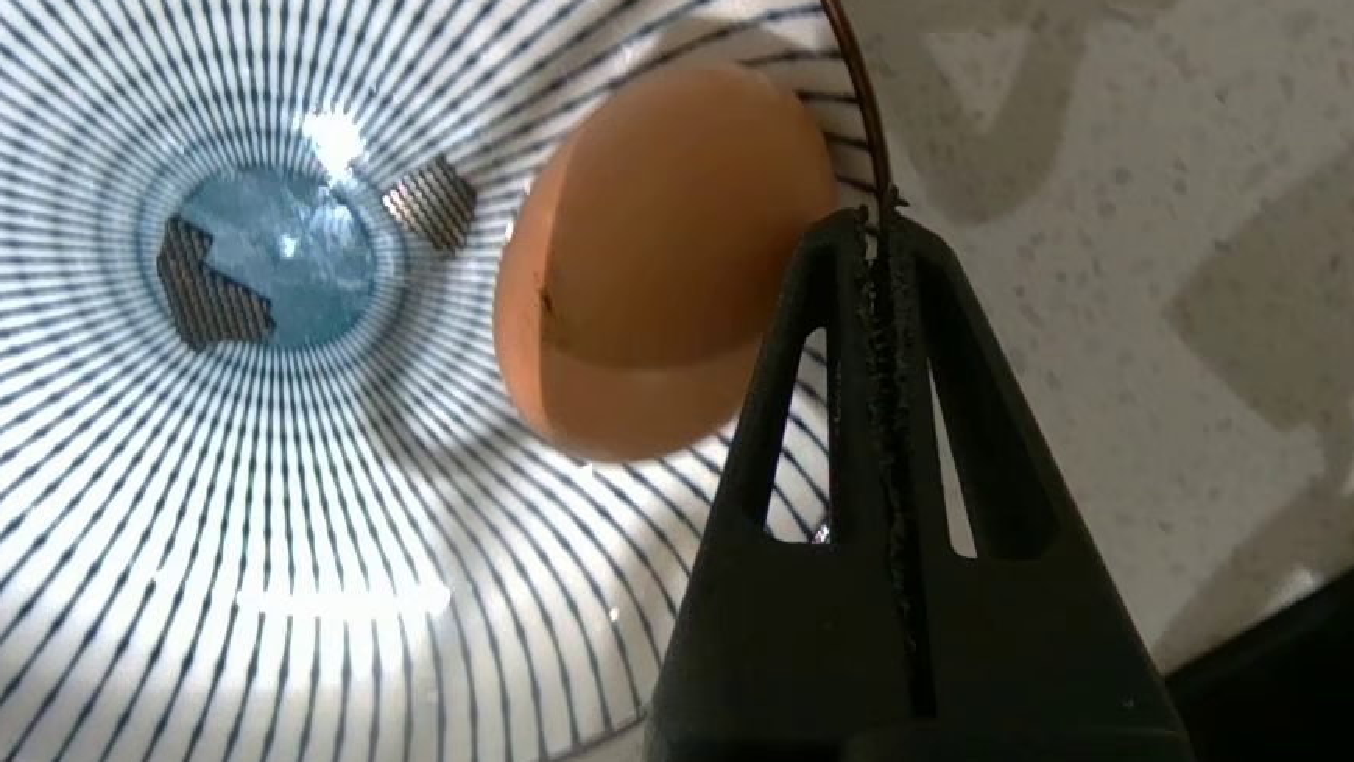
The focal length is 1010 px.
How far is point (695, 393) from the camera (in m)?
0.134
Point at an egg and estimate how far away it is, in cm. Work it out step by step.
Location: (656, 262)
Opposite edges: (559, 450), (746, 69)
Apparent size = √((746 − 559)² + (450 − 69)²) = 424 px
True size ≈ 5.6 cm
Distance from the camera = focal length × true size / apparent size = 1010 × 5.6 / 424 = 13.3 cm
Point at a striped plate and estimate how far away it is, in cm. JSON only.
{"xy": [2, 515], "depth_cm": 16.3}
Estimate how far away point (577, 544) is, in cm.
17.6
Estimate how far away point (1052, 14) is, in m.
0.162
